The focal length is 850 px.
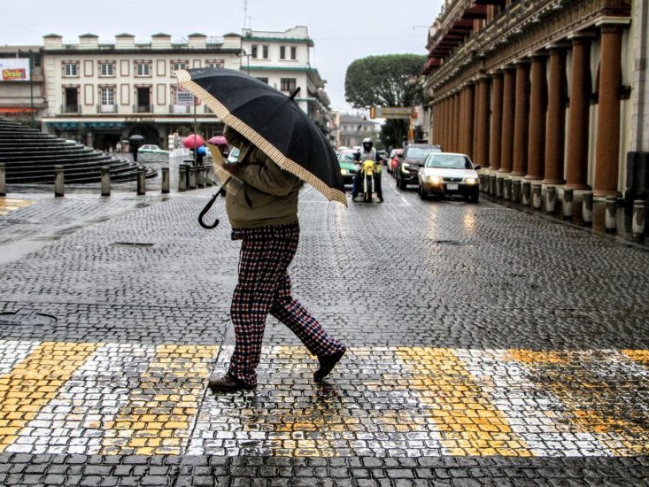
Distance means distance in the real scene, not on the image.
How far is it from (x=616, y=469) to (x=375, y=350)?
8.67ft

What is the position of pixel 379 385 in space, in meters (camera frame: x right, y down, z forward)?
(0.37, 0.95, 5.69)

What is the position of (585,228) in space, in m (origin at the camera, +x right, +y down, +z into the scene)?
(5.42, -0.32, 17.73)

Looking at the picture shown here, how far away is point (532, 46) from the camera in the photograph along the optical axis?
101 ft

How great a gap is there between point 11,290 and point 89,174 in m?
24.6

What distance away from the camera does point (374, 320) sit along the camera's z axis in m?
7.88

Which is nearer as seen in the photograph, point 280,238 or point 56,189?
point 280,238

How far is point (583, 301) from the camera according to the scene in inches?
358

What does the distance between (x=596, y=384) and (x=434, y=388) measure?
3.70ft

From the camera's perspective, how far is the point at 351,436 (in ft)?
15.4

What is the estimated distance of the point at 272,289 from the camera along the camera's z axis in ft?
17.4

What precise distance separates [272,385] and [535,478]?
2026mm

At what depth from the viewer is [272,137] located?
4.91m

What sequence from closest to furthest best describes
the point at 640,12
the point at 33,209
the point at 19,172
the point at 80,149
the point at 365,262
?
the point at 365,262, the point at 33,209, the point at 640,12, the point at 19,172, the point at 80,149

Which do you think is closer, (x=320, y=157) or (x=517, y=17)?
(x=320, y=157)

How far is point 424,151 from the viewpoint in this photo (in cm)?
3702

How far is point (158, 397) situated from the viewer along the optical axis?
5.31 metres

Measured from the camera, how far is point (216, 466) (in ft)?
13.9

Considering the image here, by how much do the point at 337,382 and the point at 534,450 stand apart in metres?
1.59

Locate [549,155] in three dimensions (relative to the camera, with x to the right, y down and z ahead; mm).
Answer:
(7573, -2967, 28768)

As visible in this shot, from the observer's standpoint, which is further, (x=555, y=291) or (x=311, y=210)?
(x=311, y=210)

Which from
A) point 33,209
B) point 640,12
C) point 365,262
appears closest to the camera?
point 365,262

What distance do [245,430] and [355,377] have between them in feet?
4.30
